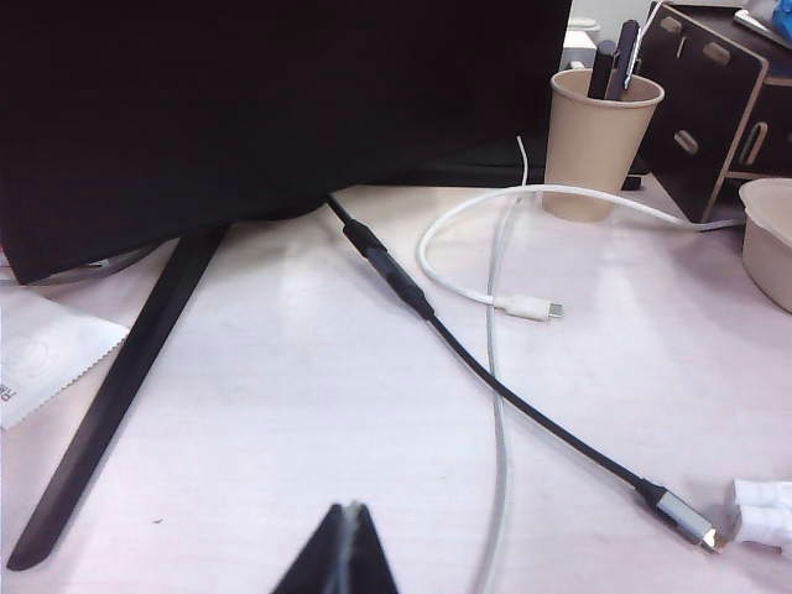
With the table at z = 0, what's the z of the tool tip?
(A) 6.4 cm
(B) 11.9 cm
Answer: B
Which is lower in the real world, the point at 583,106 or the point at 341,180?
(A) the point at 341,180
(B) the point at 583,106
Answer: A
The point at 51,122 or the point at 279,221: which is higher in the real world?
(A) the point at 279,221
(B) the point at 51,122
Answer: B
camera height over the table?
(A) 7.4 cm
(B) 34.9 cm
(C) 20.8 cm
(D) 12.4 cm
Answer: C
